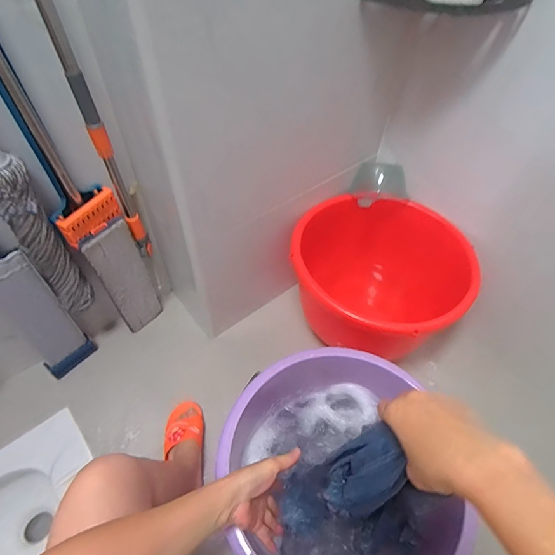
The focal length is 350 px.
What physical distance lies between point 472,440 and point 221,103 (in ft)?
1.93

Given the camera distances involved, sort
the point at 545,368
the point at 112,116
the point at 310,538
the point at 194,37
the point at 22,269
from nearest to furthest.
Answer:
1. the point at 194,37
2. the point at 310,538
3. the point at 112,116
4. the point at 22,269
5. the point at 545,368

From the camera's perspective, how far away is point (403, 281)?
1.04 m

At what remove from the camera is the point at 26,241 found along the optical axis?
69.6 centimetres

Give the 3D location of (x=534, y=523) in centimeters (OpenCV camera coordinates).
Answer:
(14.9, 14.3, 20.5)

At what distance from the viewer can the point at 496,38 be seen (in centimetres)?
67.7

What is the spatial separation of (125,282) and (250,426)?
49.4 centimetres

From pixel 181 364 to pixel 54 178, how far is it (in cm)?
58.7

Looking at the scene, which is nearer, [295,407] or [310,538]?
[310,538]

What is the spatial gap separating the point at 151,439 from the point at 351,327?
0.61 m

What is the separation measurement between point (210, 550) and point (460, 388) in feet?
2.56

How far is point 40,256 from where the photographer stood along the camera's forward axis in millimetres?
736

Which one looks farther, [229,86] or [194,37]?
[229,86]

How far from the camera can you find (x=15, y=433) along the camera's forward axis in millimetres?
916

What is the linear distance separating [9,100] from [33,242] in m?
0.26

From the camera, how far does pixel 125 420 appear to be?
37.61 inches

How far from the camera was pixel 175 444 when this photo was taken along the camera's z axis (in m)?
0.82

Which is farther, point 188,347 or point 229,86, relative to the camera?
point 188,347

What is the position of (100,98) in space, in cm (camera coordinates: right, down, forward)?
(-31.4, -31.7, 62.7)

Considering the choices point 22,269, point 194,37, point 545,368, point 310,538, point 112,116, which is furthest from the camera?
point 545,368

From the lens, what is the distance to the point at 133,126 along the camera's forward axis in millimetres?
708

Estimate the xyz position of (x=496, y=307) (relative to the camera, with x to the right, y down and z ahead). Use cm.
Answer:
(62.0, 8.5, 100.1)

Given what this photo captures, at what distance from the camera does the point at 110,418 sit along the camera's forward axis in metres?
0.95
